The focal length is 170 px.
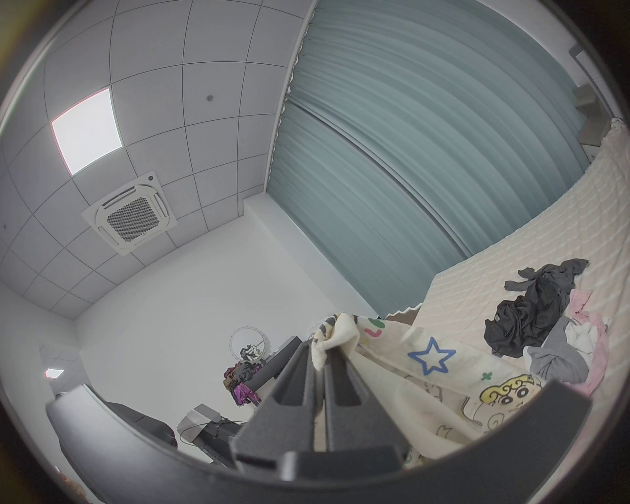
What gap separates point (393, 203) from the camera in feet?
4.815

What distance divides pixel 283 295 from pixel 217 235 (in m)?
1.507

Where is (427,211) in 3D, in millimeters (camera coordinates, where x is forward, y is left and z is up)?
(1275, -972, 349)

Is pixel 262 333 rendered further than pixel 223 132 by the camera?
Yes

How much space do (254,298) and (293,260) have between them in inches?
31.51

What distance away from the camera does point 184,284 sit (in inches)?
82.50

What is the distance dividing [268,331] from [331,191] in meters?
2.012

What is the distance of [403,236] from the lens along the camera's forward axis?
1.563 m

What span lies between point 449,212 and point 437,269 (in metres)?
0.592

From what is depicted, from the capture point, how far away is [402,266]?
1.746 meters

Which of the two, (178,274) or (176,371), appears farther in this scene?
(178,274)

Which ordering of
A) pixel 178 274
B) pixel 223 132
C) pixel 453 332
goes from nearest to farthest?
pixel 453 332, pixel 223 132, pixel 178 274

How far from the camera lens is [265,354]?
2019 millimetres

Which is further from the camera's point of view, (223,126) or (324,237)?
(324,237)

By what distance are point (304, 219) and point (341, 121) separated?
146.6 centimetres

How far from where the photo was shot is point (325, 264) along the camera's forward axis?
8.481ft

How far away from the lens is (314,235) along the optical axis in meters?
2.582

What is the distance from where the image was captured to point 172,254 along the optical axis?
7.290 feet

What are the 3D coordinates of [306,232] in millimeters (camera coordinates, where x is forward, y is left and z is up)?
(2688, 136, 317)

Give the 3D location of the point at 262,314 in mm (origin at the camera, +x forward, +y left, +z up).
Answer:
(2259, 738, -876)

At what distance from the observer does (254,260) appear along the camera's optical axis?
259.9cm

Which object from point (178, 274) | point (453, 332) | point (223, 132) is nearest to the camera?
point (453, 332)

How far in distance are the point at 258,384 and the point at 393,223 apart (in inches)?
88.07
